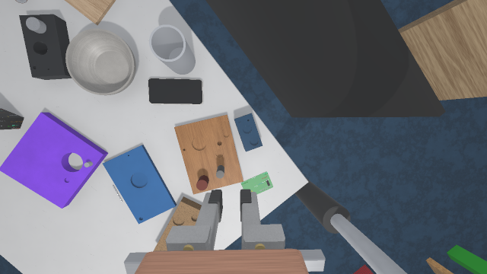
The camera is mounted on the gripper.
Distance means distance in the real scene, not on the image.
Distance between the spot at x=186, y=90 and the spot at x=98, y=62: 0.233 metres
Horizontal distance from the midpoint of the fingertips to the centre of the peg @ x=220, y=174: 0.084 metres
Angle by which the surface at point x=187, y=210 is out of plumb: 89 deg
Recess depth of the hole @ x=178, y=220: 0.006 metres
